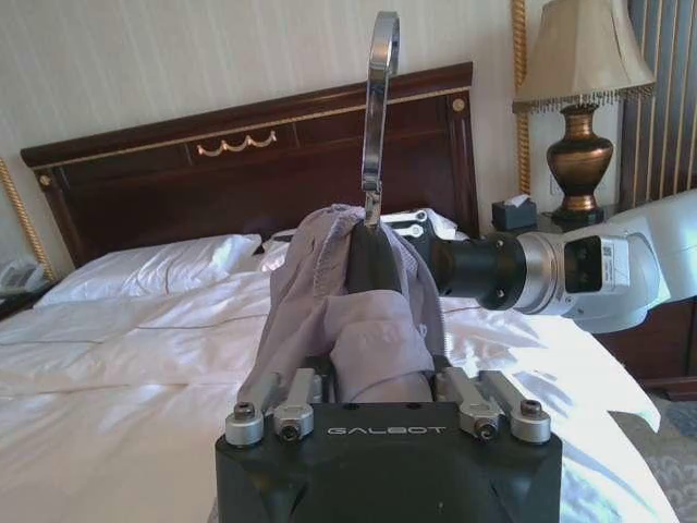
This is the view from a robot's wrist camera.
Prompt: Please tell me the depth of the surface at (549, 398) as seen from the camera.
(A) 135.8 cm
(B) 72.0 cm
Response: (B) 72.0 cm

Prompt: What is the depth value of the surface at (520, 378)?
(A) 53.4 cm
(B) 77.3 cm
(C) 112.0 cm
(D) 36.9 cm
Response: (B) 77.3 cm

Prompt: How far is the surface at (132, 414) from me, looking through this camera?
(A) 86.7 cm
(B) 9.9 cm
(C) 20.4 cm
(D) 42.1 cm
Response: (A) 86.7 cm

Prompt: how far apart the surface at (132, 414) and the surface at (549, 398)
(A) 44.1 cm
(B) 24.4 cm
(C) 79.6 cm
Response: (C) 79.6 cm

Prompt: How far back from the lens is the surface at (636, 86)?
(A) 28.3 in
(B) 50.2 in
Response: (B) 50.2 in

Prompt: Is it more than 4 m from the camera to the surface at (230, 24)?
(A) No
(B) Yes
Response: (A) No

